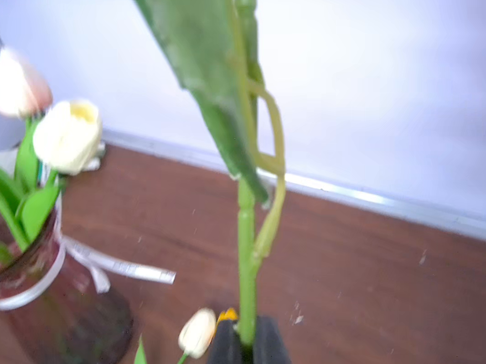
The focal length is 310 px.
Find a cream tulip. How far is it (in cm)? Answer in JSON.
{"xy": [69, 128], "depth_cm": 19.4}
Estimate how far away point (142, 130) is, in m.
0.619
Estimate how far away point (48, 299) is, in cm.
27.2
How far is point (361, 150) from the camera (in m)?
0.449
